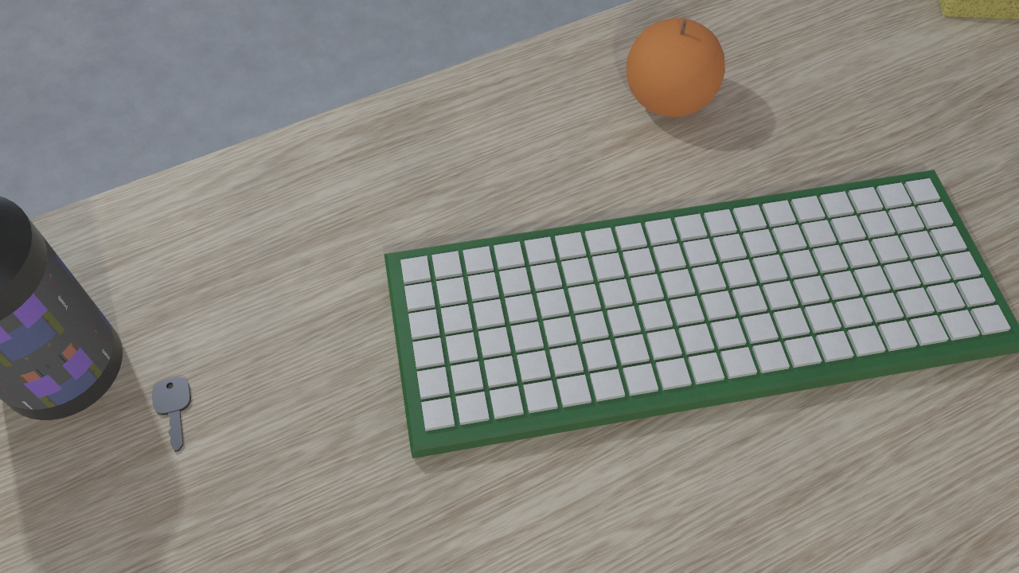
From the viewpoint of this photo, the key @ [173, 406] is 51.4 centimetres away.
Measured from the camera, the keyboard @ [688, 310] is 52.9 centimetres away.
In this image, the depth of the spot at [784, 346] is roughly 52.0 centimetres.
